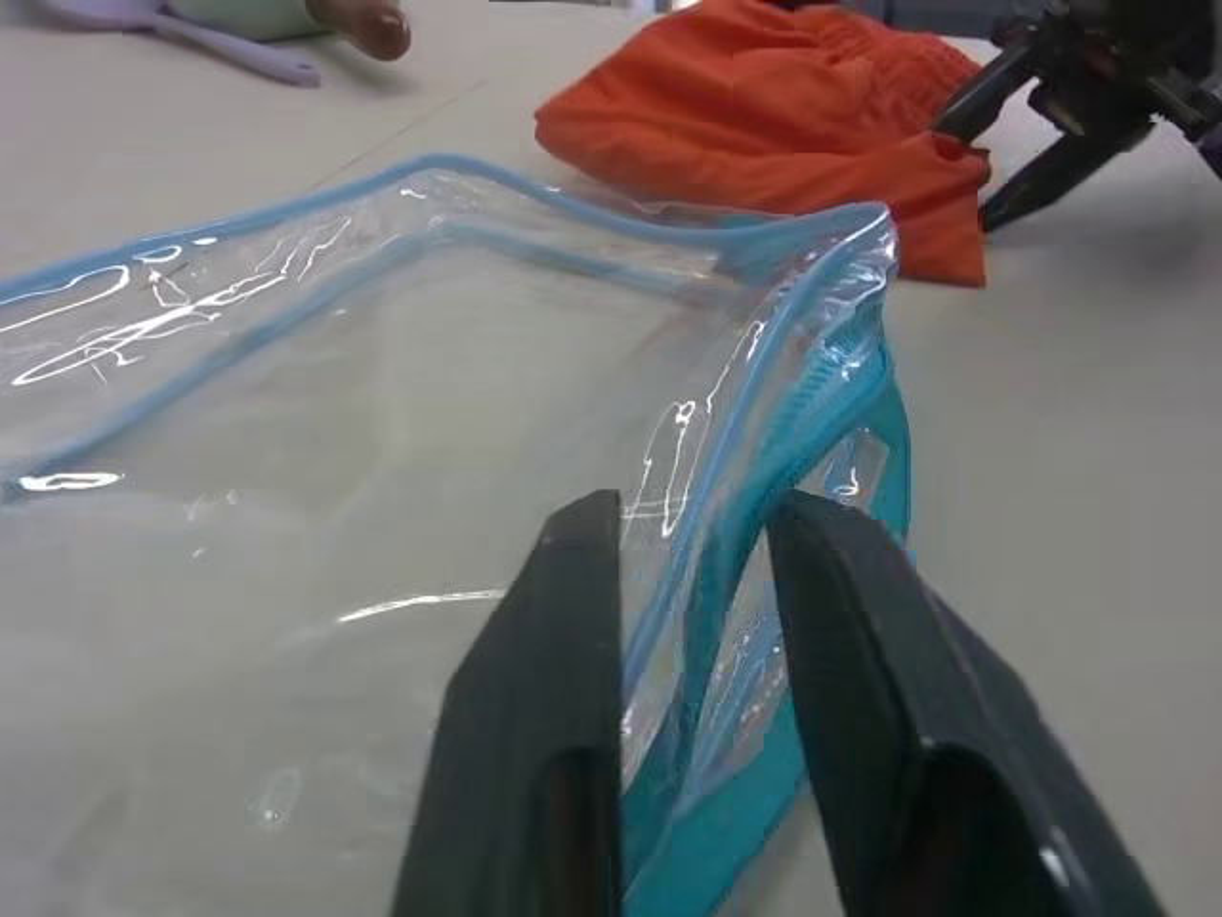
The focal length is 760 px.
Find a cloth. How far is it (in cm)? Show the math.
Position in the image: (739, 104)
Opposite edges: (605, 61), (985, 175)
Size in pixels = √((985 - 605)² + (175 - 61)²) = 397 px
Actual size ≈ 17.1 cm
Depth = focal length × actual size / size in pixels = 760 × 17.1 / 397 = 32.7 cm
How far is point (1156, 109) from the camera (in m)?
0.279
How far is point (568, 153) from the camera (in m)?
0.334
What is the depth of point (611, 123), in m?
0.327
